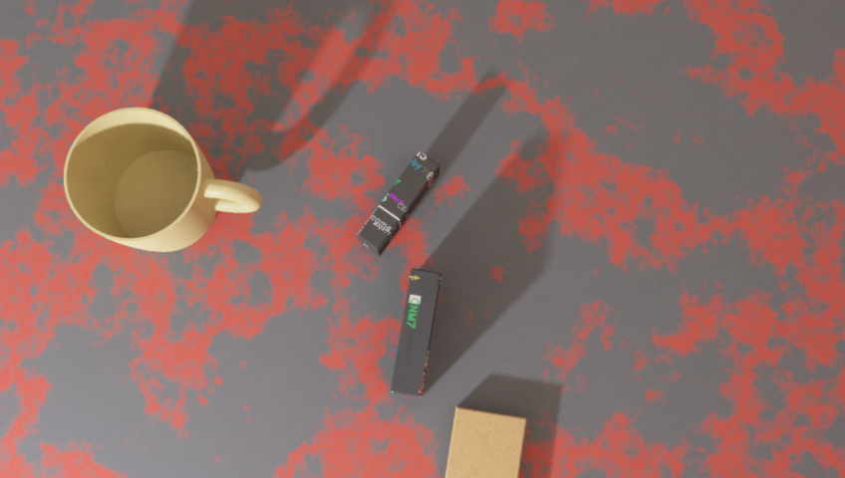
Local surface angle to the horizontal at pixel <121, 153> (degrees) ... 84°
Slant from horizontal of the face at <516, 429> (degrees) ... 0°
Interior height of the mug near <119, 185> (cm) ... 6.5 centimetres
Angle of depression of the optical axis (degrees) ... 81°
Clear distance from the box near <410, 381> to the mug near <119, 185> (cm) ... 8.9 centimetres
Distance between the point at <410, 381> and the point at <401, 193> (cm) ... 10.5 centimetres
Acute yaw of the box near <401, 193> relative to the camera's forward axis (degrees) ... 36°
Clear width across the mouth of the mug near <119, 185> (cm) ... 6.8 centimetres
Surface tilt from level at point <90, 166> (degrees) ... 87°
